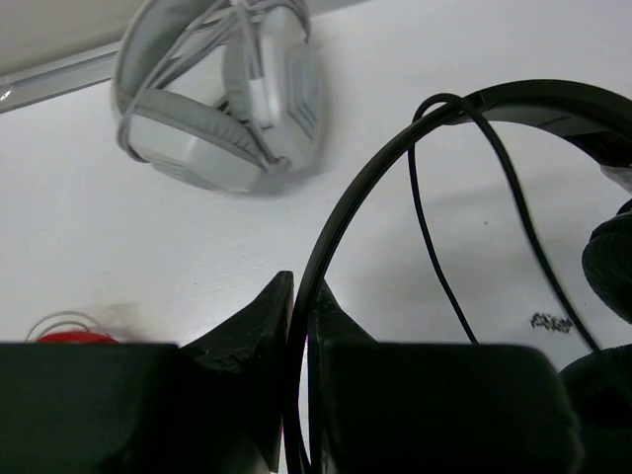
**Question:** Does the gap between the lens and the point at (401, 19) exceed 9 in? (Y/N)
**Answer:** Y

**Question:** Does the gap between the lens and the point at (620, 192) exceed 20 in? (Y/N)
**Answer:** N

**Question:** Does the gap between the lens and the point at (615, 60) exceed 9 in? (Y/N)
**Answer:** Y

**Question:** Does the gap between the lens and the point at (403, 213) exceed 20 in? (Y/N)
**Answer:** N

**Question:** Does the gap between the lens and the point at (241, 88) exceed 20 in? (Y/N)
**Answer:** N

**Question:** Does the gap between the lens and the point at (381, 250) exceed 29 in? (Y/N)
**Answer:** N

